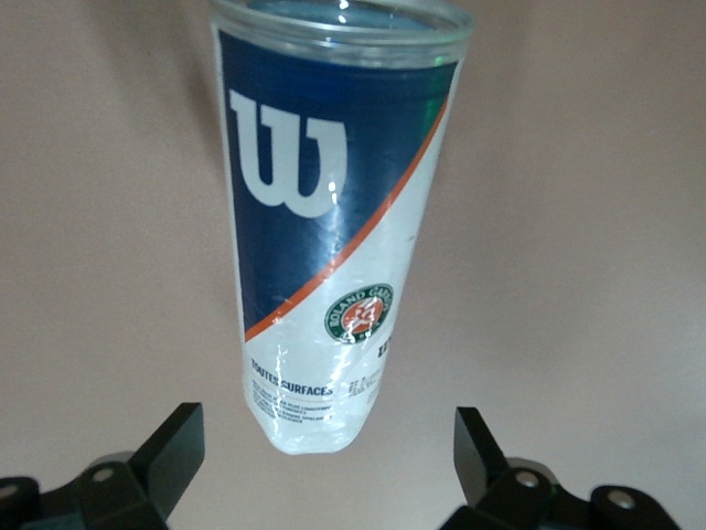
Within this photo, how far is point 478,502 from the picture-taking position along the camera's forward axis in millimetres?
92

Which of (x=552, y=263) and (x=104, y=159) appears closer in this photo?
(x=104, y=159)

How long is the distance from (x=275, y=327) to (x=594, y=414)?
351 mm

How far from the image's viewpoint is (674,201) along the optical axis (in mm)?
233

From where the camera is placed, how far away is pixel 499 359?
0.312 m

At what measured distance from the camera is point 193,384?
0.953ft

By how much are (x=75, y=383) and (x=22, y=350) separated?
3.9cm

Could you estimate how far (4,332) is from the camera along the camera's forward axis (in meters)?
0.239

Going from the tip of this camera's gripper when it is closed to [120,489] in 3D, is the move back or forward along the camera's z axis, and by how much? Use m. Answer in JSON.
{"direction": "back", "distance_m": 0.066}

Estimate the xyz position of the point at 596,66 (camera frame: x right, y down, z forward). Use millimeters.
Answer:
(102, -86, 179)

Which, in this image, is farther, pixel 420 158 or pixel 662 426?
pixel 662 426

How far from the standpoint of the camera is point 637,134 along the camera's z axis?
0.203 metres

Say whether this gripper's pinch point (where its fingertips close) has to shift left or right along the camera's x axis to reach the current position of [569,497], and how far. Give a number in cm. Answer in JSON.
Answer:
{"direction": "right", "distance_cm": 6.4}

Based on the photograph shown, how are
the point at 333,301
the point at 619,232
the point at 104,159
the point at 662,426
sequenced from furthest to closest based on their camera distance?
1. the point at 662,426
2. the point at 619,232
3. the point at 104,159
4. the point at 333,301

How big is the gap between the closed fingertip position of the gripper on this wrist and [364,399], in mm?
42

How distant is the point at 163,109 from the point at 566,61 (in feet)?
0.547

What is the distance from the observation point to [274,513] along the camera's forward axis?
0.452 metres

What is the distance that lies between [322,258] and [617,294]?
0.232 meters

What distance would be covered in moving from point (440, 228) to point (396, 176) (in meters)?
0.109

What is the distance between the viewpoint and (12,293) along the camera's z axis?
222 mm

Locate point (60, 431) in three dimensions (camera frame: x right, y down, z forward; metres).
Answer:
(-0.215, 0.117, 0.307)

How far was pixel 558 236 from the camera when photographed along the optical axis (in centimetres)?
24.0

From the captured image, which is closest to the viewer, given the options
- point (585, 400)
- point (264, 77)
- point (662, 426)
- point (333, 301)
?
point (264, 77)

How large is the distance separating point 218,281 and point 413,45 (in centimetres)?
17.0

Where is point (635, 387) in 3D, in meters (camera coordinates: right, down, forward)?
(0.239, 0.100, 0.363)

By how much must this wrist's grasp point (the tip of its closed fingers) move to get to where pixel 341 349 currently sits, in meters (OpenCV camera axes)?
(0.004, -0.031, 0.004)

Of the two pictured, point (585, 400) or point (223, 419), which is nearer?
point (223, 419)
